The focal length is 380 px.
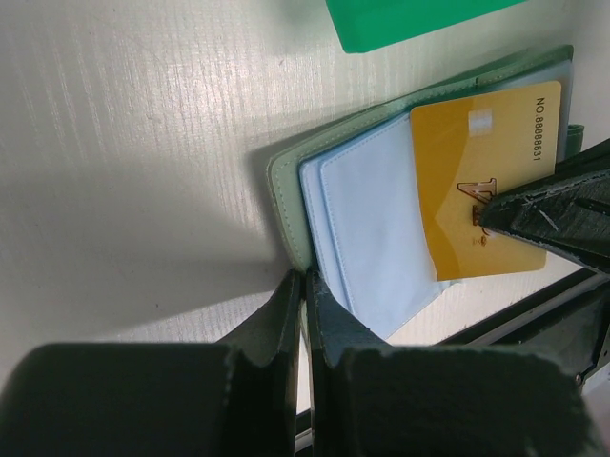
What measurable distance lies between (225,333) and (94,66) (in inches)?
3.84

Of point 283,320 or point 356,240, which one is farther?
point 356,240

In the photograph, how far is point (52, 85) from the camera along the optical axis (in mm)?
93

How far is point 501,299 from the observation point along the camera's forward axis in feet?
0.791

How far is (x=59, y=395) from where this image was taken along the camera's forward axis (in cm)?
3.1

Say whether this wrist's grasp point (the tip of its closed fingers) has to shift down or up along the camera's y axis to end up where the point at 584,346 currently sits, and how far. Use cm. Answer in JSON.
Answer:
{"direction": "down", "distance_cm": 8.2}

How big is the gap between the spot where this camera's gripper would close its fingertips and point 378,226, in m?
0.038

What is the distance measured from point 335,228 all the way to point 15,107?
10.1 cm

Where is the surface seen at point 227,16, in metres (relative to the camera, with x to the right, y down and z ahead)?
(-0.023, -0.063, 0.107)

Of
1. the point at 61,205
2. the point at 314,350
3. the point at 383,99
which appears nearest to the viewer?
the point at 314,350

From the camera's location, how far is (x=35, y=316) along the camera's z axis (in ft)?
0.356

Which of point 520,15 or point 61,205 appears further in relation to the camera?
point 520,15

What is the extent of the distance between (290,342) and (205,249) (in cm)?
6.0

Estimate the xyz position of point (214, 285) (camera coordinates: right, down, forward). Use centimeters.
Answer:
(-3.3, 1.8, 13.4)

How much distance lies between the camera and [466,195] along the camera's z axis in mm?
164

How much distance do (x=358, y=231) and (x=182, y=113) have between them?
0.256ft

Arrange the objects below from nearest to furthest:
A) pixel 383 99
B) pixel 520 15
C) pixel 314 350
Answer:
pixel 314 350, pixel 383 99, pixel 520 15

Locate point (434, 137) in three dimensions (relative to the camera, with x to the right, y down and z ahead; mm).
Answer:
(52, -40, 154)

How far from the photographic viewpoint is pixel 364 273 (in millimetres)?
158

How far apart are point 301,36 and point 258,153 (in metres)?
0.040

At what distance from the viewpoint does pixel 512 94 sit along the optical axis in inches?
5.92

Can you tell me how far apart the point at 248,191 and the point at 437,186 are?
85mm

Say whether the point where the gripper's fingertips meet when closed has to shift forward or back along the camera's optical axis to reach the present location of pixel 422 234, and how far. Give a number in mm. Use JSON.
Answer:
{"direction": "forward", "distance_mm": 22}

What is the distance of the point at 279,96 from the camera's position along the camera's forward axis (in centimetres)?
12.3

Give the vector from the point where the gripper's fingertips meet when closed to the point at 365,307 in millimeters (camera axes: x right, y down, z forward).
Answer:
(27, 15, 14)

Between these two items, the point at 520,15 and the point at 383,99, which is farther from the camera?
the point at 520,15

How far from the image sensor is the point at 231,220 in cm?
12.9
